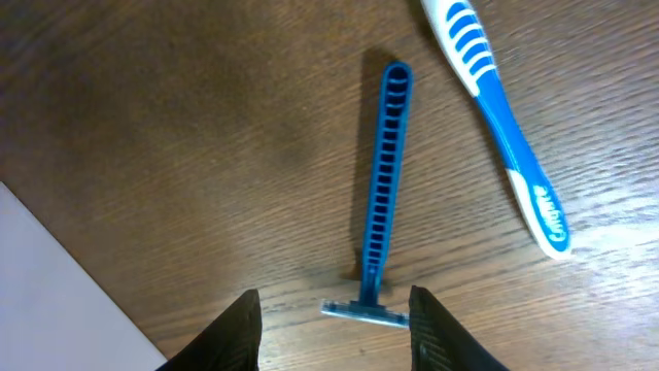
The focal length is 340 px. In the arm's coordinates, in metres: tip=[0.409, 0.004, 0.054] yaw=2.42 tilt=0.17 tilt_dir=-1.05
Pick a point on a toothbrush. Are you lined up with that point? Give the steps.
Toothbrush: pixel (458, 30)
Spot straight below the gripper: (349, 211)
Error right in the image ≈ 0.035 m
Error up in the image ≈ 0.074 m
Image right, in the arm's axes = (cos(yaw), sin(yaw)) = (cos(2.42), sin(2.42)) = (-0.751, 0.661)
Image up, in the arm's axes = (-sin(yaw), cos(yaw)) = (-0.661, -0.751)
Move = error right × image right + error up × image up = 0.035 × (-0.751, 0.661) + 0.074 × (-0.661, -0.751) = (-0.075, -0.032) m
New position = tip + move = (0.409, 0.004) + (-0.075, -0.032) = (0.334, -0.028) m
Length of the move = √((-0.075)² + (-0.032)²) = 0.082 m
Lined up (within 0.02 m)? 0.082 ≥ 0.02, so no
